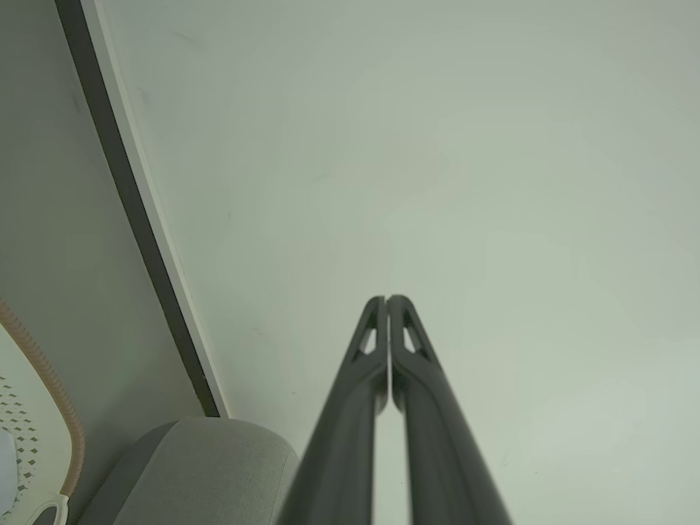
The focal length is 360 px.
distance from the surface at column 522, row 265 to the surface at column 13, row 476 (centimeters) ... 81
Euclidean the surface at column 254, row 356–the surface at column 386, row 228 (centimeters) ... 46
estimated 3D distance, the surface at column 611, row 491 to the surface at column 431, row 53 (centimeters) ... 131
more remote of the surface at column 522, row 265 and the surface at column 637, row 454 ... surface at column 637, row 454
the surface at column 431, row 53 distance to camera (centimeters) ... 53
